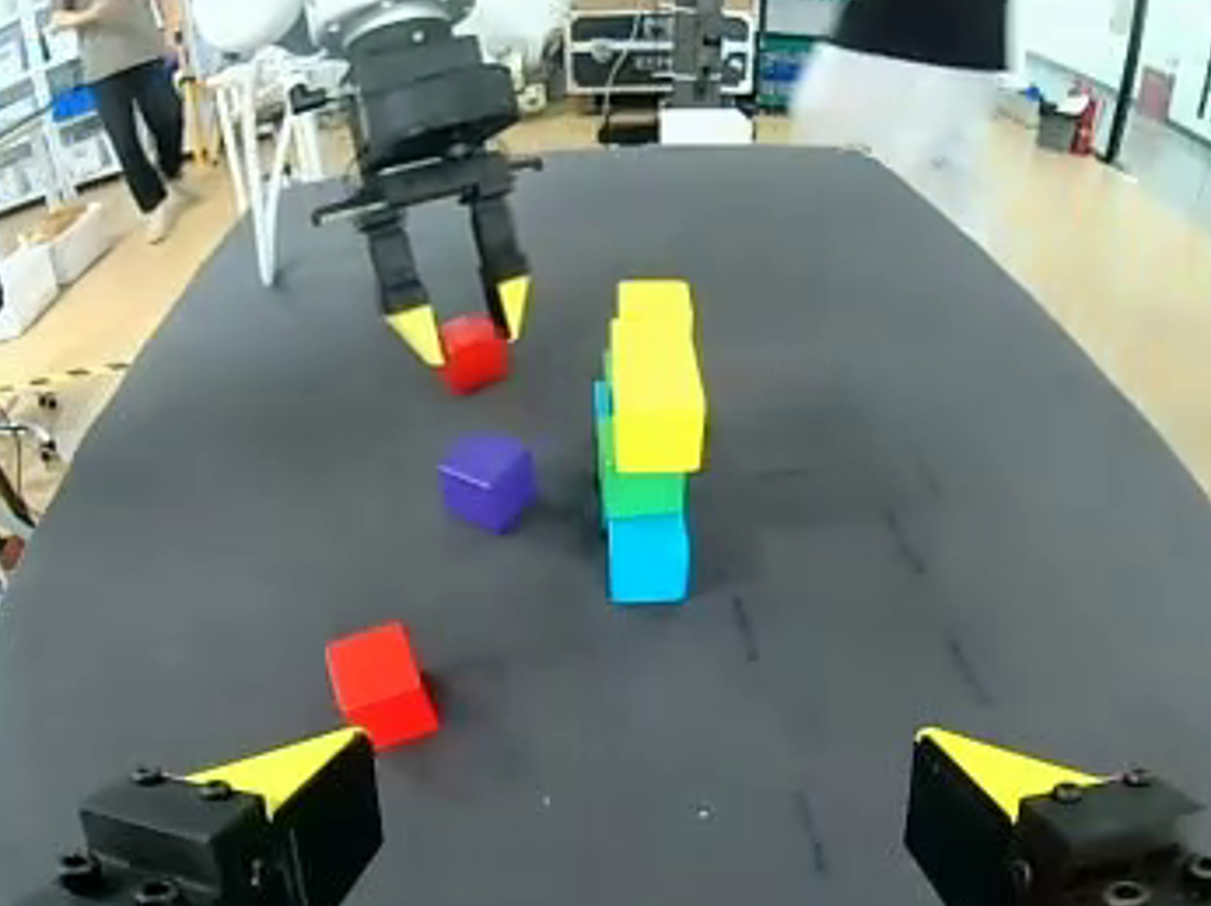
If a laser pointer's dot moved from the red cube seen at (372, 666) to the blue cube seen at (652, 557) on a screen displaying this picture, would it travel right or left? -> right
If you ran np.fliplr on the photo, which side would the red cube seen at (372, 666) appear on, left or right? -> right
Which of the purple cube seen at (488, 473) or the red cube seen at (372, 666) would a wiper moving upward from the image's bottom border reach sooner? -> the red cube
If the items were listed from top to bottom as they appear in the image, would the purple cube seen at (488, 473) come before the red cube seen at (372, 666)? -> yes
